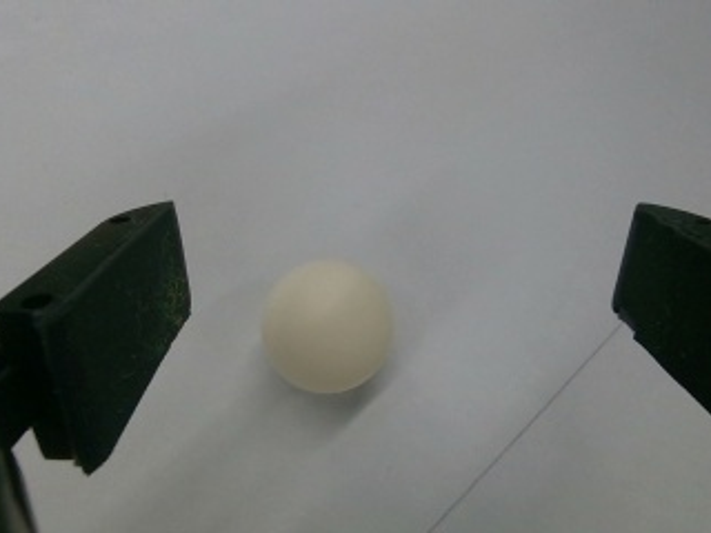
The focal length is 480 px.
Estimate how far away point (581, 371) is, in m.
0.17
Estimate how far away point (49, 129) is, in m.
0.18
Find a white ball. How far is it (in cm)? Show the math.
Pixel: (327, 316)
Edges: (327, 260), (327, 391)
Apparent span = 391 - 260 = 131 px
Physical span ≈ 3.7 cm
Distance = focal length × physical span / apparent span = 480 × 3.7 / 131 = 13.6 cm
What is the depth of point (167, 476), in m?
0.14
